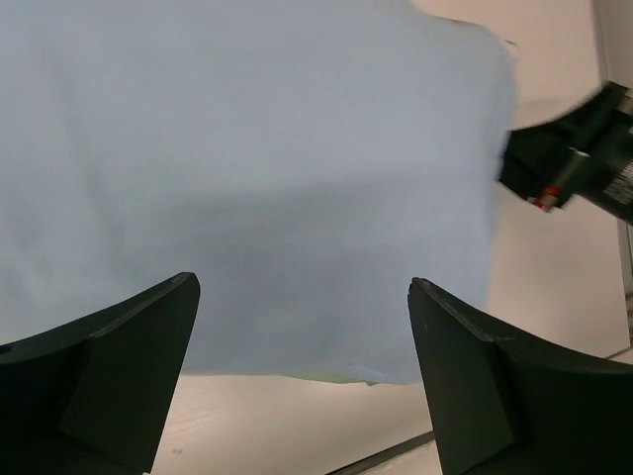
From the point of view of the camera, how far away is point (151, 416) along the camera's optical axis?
0.364 feet

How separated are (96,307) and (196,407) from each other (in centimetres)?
14.0

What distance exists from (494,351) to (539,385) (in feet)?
0.057

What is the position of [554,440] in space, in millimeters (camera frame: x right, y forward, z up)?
(39, 62, -32)

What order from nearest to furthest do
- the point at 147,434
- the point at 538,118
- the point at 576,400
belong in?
the point at 576,400
the point at 147,434
the point at 538,118

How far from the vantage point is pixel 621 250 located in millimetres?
640

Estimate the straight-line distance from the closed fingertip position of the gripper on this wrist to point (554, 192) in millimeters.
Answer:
257

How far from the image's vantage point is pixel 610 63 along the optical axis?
25.00 inches

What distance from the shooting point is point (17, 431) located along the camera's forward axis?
0.063 meters

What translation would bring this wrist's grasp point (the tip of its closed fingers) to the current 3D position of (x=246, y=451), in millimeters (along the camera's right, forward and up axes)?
(-68, 263, -208)

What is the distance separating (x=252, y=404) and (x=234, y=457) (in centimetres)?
5.8

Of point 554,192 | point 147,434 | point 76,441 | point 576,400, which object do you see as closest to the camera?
point 576,400

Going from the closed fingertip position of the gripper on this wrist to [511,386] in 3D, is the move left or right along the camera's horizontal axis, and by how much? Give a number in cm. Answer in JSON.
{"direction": "right", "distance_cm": 4.3}

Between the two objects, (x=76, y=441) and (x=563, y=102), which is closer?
(x=76, y=441)

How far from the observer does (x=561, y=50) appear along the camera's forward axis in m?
0.587

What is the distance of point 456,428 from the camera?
3.92 inches

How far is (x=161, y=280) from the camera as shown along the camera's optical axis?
36.9 cm

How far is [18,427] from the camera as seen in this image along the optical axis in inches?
2.47

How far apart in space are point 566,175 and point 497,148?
0.064 m

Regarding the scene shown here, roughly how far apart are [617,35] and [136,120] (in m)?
0.760

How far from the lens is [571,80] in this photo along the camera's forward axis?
1.950 ft

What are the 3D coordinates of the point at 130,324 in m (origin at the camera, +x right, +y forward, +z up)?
(-0.047, 0.097, -0.021)

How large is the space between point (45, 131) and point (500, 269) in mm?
556

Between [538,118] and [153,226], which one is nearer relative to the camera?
[153,226]

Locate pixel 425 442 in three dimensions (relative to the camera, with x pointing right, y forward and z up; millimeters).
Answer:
(140, 493, -258)

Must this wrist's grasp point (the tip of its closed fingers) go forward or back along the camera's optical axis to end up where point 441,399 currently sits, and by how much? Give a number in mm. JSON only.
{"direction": "back", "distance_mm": 39}

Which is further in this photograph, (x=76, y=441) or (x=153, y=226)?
(x=153, y=226)
